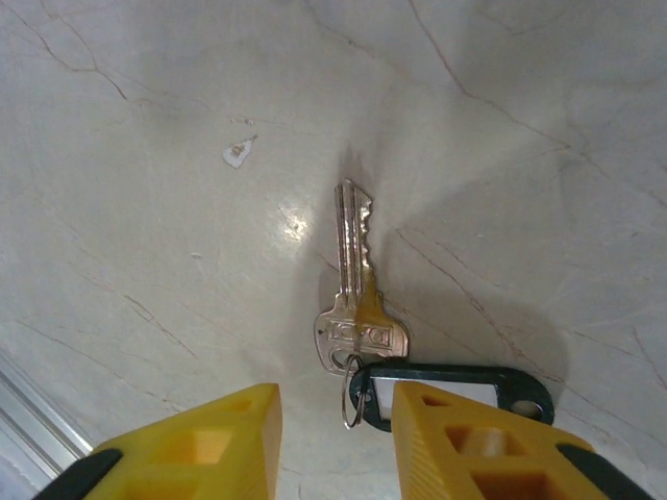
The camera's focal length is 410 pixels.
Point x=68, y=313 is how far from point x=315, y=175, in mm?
123 mm
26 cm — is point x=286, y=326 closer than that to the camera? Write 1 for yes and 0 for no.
1
